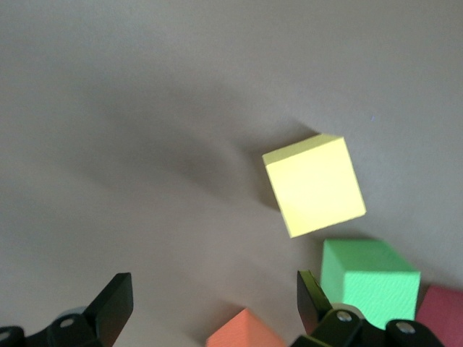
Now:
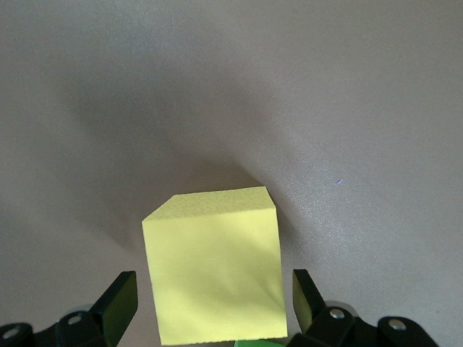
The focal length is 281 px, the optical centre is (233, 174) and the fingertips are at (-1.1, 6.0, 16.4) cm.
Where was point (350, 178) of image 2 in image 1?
[380, 115]
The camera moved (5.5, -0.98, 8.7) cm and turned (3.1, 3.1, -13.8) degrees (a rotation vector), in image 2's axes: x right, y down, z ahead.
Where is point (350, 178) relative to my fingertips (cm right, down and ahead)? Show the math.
Same point in image 1: (380, 115)
Lens distortion: small, but the shift is too small to rely on once the turn is undone
Depth by eye ≈ 17.6 cm
Right of the camera = (x − centre x) × depth / focal length = (350 − 233) × 17.6 / 281 = 7.3 cm
Down from the camera = (y − centre y) × depth / focal length = (178 − 174) × 17.6 / 281 = 0.3 cm
Offset = (right, down, depth) − fingertips = (7.3, 0.3, 17.6) − (-1.1, 6.0, 16.4) = (8.4, -5.7, 1.2) cm
Is that point where the fingertips would close? no
